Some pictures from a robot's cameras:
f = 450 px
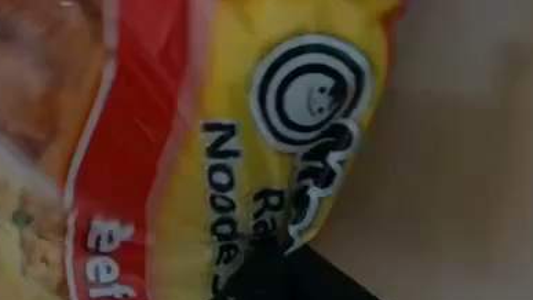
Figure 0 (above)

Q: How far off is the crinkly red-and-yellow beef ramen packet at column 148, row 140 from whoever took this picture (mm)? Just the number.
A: 97
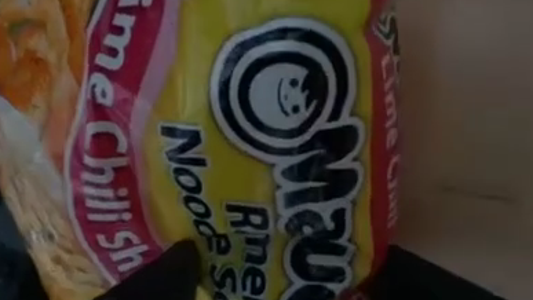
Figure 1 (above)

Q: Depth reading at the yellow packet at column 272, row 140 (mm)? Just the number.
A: 81
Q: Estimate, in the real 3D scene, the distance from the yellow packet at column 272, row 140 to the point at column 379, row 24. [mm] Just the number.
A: 26
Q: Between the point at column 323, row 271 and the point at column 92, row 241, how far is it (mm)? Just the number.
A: 55
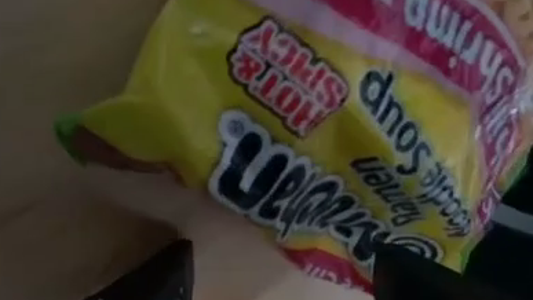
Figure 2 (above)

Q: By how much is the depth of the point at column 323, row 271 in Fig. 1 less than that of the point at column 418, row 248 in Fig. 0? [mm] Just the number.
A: 21
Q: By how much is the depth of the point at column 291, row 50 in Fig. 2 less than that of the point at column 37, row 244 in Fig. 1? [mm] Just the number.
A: 32
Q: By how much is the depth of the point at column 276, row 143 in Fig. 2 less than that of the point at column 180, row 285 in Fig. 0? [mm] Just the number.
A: 21
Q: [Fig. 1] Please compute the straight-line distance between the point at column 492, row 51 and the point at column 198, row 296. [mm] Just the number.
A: 82
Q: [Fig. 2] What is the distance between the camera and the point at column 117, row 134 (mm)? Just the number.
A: 76
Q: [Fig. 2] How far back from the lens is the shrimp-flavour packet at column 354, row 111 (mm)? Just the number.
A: 87
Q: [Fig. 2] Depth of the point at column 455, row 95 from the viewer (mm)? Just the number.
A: 104
